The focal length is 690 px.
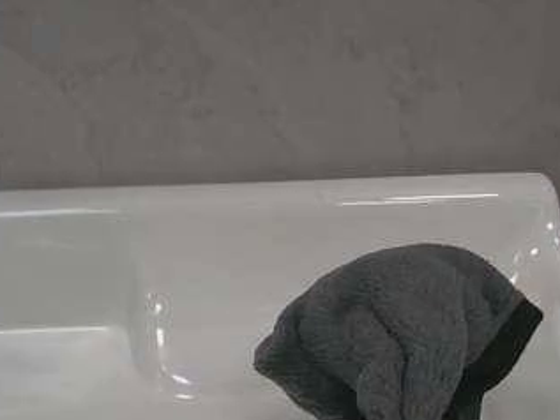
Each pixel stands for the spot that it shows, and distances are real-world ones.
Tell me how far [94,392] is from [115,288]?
5.2 cm

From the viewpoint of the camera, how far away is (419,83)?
0.345 m

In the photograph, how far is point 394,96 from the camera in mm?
347

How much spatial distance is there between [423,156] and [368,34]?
72mm

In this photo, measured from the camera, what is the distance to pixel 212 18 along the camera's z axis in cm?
32.7

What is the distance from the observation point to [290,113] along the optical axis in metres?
0.350

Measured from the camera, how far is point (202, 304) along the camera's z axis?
34.7 centimetres

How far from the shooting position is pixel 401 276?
192 mm

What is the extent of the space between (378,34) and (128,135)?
0.432 feet

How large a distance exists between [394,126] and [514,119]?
2.53 inches

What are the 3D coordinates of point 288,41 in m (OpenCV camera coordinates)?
(0.005, -0.079, 0.333)

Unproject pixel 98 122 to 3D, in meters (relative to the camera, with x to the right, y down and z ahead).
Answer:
(-0.087, -0.042, 0.349)

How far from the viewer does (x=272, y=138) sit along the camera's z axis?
356 millimetres

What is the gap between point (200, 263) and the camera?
0.352 m

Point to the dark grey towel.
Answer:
(398, 337)
